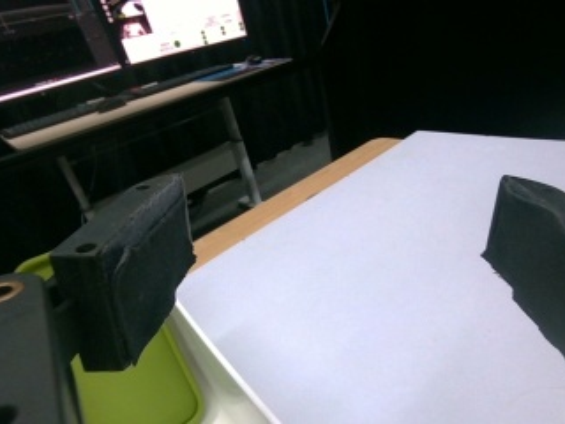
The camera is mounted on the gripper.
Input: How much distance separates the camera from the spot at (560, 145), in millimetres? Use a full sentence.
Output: The camera is separated from the spot at (560, 145) by 504 millimetres.
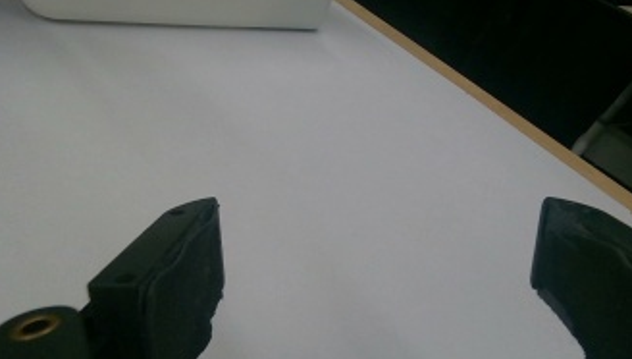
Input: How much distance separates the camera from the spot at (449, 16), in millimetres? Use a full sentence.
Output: The camera is separated from the spot at (449, 16) by 1524 millimetres.
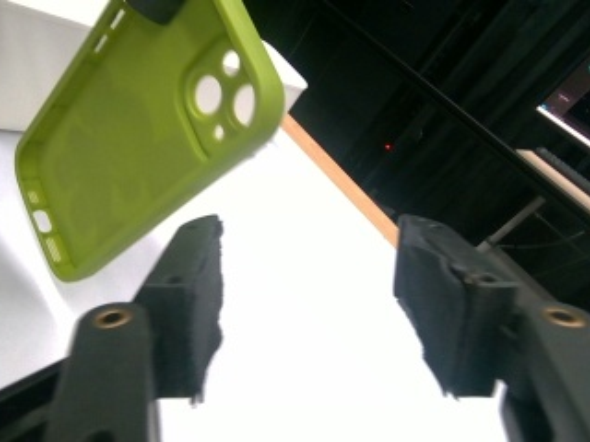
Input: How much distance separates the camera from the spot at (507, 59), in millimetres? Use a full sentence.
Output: The camera is separated from the spot at (507, 59) by 1850 millimetres.
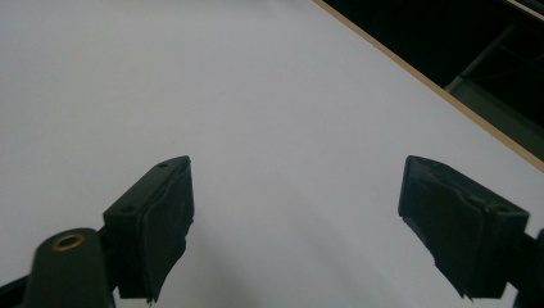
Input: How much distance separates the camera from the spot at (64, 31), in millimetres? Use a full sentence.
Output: The camera is separated from the spot at (64, 31) by 211 millimetres.
